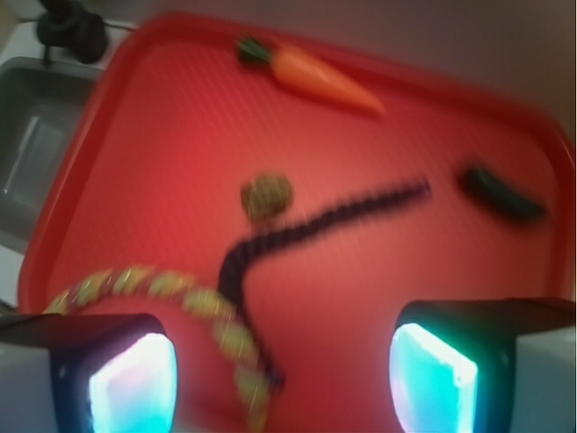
Question: Need the closer of the spot at pixel <224, 30> and the rock near <268, 195> to the camera.
Answer: rock near <268, 195>

Question: Determine whether the spot at pixel <226, 145> or the spot at pixel <352, 341> is closer to the camera.
Answer: spot at pixel <352, 341>

Question: Report the point-to-point distance between the rock near <268, 195> and the spot at pixel <226, 145>. Give it in meters.
Answer: 0.068

Question: Need depth of the spot at pixel <303, 63> from the camera. Give it in meters.
Answer: 0.230

Question: Checking: how far is the spot at pixel <355, 133> from my camera right now in meters?
Answer: 0.239

Question: In this picture, how far from the camera is the spot at pixel <271, 114> in meters?
Answer: 0.247

Question: How far is the spot at pixel <271, 114> from the spot at pixel <318, 200> in meters?
Answer: 0.083

